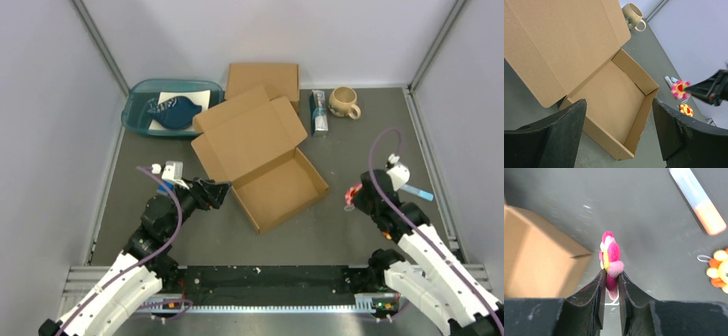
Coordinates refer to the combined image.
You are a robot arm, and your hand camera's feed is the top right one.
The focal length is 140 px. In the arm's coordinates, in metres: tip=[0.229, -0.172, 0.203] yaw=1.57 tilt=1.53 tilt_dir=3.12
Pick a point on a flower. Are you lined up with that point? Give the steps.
Flower: pixel (680, 89)
Spot straight below the gripper: (566, 140)
Error right in the image ≈ 0.320 m
Error up in the image ≈ 0.200 m
Image right, in the arm's axes = (cos(yaw), sin(yaw)) = (cos(1.57), sin(1.57)) = (0.001, 1.000)
Image up, in the arm's axes = (-sin(yaw), cos(yaw)) = (-1.000, 0.001)
Move = error right · image right + error up · image up = 0.320 · (0.001, 1.000) + 0.200 · (-1.000, 0.001) = (-0.200, 0.320) m
New position = tip + move = (0.229, -0.172) + (-0.200, 0.320) = (0.029, 0.148) m
Distance to move = √((-0.200)² + 0.320²) = 0.377 m
Lined up (within 0.02 m)? 0.377 ≥ 0.02, so no
